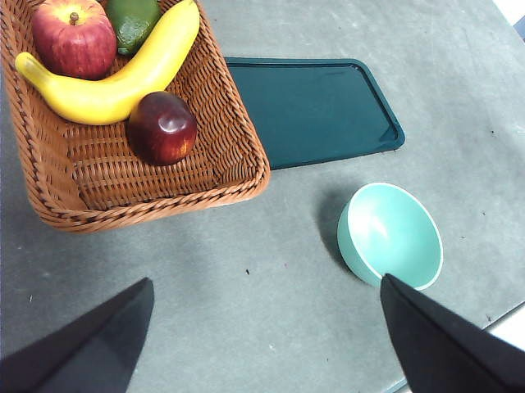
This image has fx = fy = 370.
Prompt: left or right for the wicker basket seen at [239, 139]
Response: Left

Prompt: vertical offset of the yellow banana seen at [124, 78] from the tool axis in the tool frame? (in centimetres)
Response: Up by 5cm

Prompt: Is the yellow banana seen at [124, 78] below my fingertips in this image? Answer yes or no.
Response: No

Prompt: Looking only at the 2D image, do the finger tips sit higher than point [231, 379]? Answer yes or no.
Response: Yes

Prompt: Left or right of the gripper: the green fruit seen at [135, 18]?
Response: Left

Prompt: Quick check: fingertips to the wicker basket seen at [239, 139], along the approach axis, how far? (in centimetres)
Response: Roughly 26cm

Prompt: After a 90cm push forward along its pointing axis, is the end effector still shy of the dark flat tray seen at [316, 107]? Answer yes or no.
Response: No

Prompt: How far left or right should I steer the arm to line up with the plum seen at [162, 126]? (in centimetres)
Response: Left by 9cm

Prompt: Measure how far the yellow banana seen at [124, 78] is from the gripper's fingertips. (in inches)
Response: Roughly 12in

